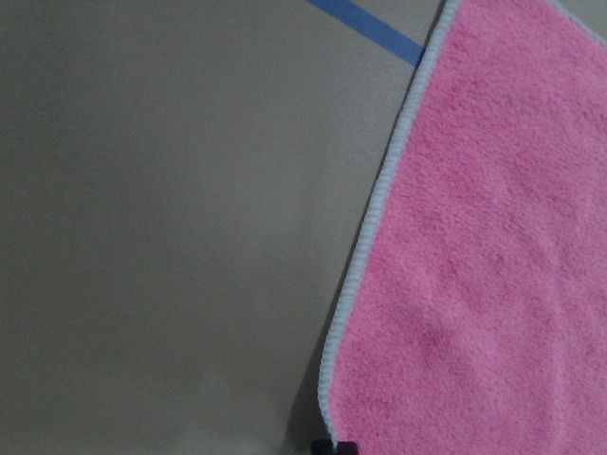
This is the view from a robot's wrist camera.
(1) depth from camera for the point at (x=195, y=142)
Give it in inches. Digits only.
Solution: 6.2
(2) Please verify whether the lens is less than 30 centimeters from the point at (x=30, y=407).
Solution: Yes
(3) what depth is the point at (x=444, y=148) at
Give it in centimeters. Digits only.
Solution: 18.8
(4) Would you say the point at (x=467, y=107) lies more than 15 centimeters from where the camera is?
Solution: Yes
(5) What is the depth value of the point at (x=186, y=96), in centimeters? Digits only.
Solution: 15.8
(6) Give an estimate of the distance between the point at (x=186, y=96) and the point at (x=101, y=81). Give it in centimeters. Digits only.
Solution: 2.8
